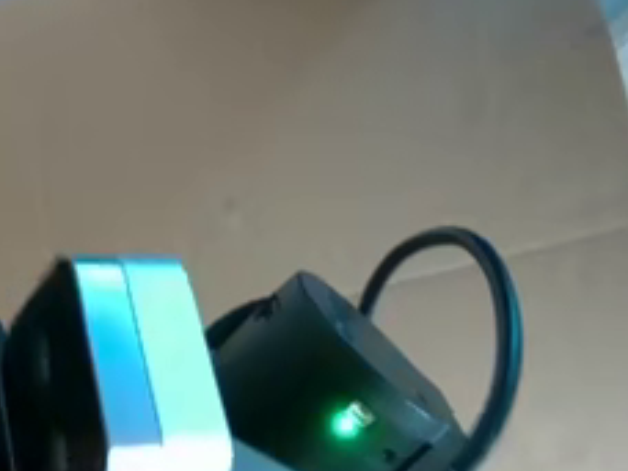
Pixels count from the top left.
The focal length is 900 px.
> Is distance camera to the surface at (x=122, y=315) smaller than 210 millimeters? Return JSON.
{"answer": true}
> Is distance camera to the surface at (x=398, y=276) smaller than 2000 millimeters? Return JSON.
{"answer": true}
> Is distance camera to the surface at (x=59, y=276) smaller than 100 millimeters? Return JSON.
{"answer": false}
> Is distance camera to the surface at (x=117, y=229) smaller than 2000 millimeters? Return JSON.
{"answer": true}
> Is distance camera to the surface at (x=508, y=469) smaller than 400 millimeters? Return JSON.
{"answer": false}
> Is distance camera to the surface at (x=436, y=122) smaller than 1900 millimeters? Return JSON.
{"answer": true}
